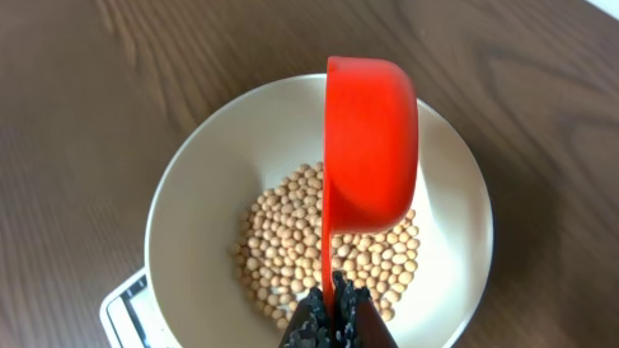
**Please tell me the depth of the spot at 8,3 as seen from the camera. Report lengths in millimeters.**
~483 mm

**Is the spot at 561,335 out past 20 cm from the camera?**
yes

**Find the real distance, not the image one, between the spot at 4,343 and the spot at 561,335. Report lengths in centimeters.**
~38.5 cm

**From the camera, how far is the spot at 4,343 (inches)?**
~12.1 in

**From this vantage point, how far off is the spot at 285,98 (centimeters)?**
~24.1 cm

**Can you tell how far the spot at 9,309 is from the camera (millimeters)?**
~317 mm

